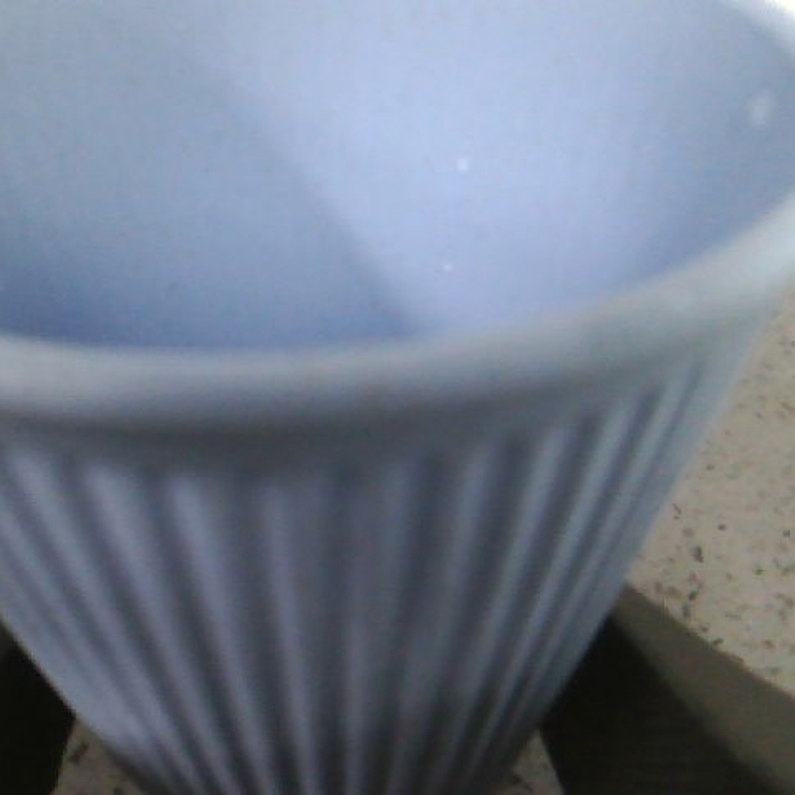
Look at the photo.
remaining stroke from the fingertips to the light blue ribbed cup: 0.7 in
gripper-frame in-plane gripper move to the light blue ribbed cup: left: 0.2 in, up: 1.3 in
